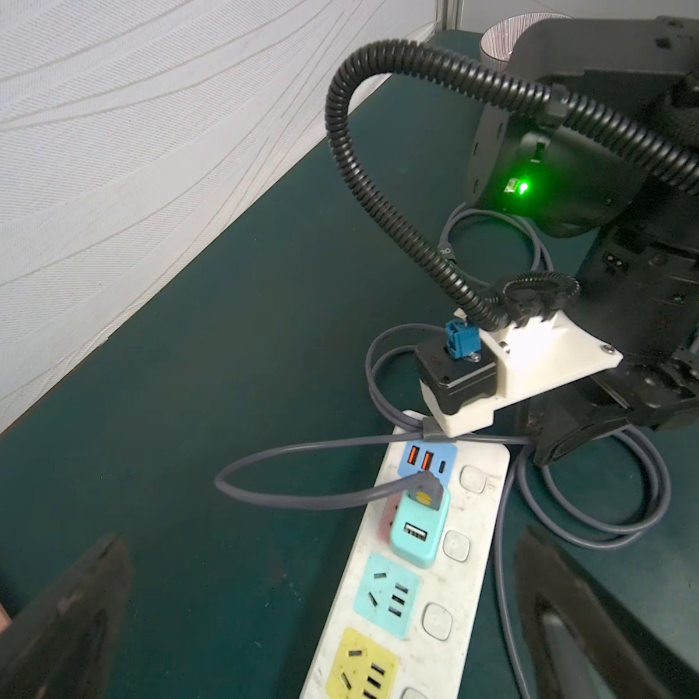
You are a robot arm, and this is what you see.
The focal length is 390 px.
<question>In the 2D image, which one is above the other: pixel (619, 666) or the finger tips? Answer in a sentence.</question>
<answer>In the 2D image, the finger tips are above pixel (619, 666).</answer>
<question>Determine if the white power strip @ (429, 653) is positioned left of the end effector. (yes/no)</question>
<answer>No.</answer>
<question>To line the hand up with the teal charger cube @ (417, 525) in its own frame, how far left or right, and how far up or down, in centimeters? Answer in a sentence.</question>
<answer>Aligning the claw with the teal charger cube @ (417, 525) in the gripper's frame takes 7 centimeters right and 12 centimeters down.</answer>
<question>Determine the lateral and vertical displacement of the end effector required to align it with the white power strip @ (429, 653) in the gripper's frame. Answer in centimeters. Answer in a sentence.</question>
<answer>To line the gripper up with the white power strip @ (429, 653) in its own frame, it should move 7 centimeters right and 16 centimeters down.</answer>
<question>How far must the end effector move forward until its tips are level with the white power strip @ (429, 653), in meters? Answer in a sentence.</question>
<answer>Ignoring sideways offset, the white power strip @ (429, 653) is ahead of the fingertips along the tool axis by 0.06 meters.</answer>
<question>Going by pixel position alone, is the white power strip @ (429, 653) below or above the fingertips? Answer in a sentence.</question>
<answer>In the picture, the white power strip @ (429, 653) is below the fingertips.</answer>
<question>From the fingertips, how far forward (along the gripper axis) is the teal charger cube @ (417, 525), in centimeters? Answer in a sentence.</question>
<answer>Moving straight along its axis, the tool tip reaches the level of the teal charger cube @ (417, 525) after 10 centimeters.</answer>
